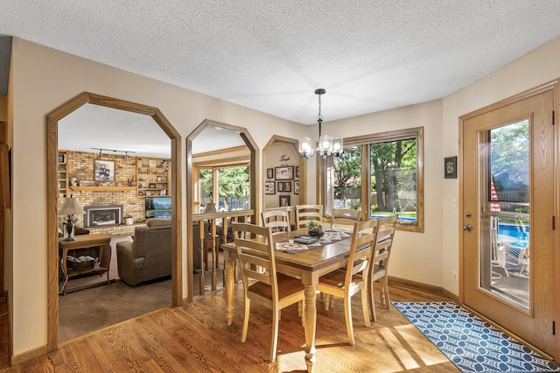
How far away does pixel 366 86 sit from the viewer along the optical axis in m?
3.11

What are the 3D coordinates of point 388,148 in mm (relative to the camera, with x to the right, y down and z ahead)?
(1629, -569, 4145)

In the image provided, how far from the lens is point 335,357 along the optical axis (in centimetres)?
219

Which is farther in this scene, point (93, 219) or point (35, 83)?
point (93, 219)

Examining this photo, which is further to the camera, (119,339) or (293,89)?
(293,89)

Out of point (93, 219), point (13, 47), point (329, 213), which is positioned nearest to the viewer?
point (13, 47)

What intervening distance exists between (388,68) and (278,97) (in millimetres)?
1347

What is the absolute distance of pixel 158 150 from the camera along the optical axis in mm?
8000

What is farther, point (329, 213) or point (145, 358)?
point (329, 213)

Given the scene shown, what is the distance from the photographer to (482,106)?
286 cm

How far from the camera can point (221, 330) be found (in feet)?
8.52

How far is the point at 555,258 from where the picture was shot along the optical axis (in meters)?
2.15

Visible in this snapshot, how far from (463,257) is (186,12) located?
140 inches

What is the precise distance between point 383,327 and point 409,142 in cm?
252

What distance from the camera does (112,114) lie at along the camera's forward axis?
424 cm

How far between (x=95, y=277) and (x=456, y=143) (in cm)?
540

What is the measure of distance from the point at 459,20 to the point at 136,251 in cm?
420

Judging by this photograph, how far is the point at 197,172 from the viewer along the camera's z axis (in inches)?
357

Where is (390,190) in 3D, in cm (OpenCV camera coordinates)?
(165, 6, 414)

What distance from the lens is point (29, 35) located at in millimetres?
2084

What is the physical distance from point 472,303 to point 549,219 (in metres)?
1.29

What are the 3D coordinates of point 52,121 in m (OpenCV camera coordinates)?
(-1.87, -0.54, 2.28)

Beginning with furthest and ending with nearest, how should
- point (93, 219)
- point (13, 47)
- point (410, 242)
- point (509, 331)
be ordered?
point (93, 219)
point (410, 242)
point (509, 331)
point (13, 47)
